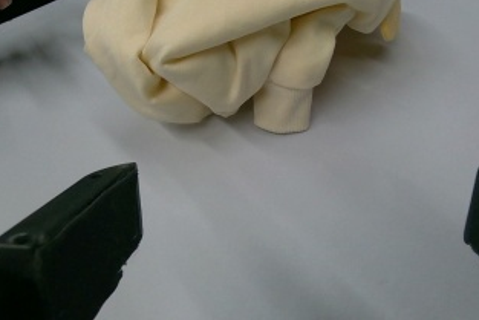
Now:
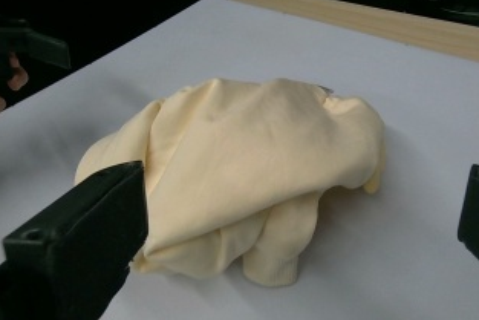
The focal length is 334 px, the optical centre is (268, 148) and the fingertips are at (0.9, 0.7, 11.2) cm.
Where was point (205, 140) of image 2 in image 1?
out of view
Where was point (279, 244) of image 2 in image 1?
[295, 70]
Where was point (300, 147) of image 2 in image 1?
out of view
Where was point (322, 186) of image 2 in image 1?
out of view
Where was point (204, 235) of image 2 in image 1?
[220, 47]
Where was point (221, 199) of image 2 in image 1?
[240, 3]
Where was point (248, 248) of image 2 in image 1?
[261, 85]
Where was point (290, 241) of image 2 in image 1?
[306, 66]
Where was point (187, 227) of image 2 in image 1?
[204, 31]
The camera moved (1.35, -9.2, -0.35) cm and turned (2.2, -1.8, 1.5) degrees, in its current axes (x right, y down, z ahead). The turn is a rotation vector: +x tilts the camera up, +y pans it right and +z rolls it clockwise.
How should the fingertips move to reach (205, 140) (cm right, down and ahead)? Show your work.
Same point in image 1: out of view, so can't triangulate
Depth ≈ 19.1 cm
Right of the camera = (x - centre x) · depth / focal length = (205 - 268) · 19.1 / 334 = -3.6 cm
Down from the camera = (y - centre y) · depth / focal length = (140 - 148) · 19.1 / 334 = -0.5 cm
Offset = (right, down, depth) - fingertips = (-3.6, -0.5, 19.1) - (0.9, 0.7, 11.2) = (-4.5, -1.2, 7.9) cm
Between the fingers? no
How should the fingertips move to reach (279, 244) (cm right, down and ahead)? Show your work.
Same point in image 1: (295, 70)
Lens distortion: small
With the camera's turn undone = (295, 70) rotated by (-2.2, 1.8, -1.5) degrees = (303, 82)
Disparity in y = 82 - 244 = -162 px
Pixels from centre = 82 - 148 = -66 px
Depth = (focal length · move down - pixels from centre · move ahead) / disparity = (334 · (-9.2) - (-66) · (-0.35)) / (-162) = (-3072.8 - 23.1) / (-162) = -3095.9 / (-162) = 19.1 cm
Right of the camera = (x - centre x) · depth / focal length = (279 - 268) · 19.1 / 334 = 0.6 cm
Down from the camera = (y - centre y) · depth / focal length = (244 - 148) · 19.1 / 334 = 5.5 cm
Offset = (right, down, depth) - fingertips = (0.6, 5.5, 19.1) - (0.9, 0.7, 11.2) = (-0.3, 4.8, 7.9) cm
Between the fingers? no
